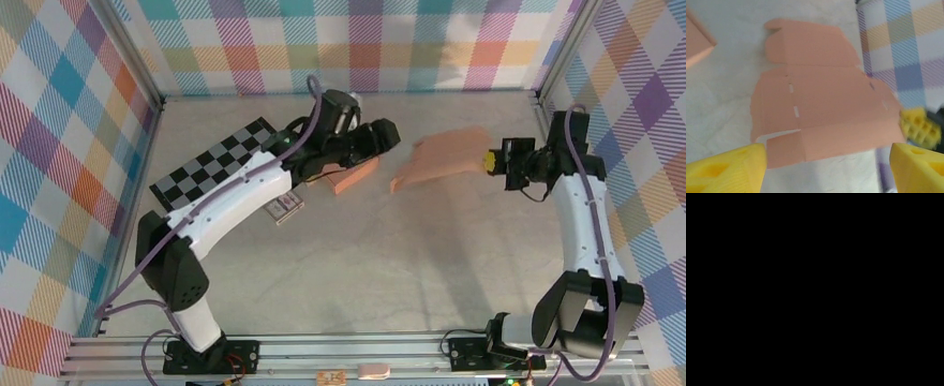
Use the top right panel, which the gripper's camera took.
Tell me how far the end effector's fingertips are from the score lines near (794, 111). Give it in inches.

5.8

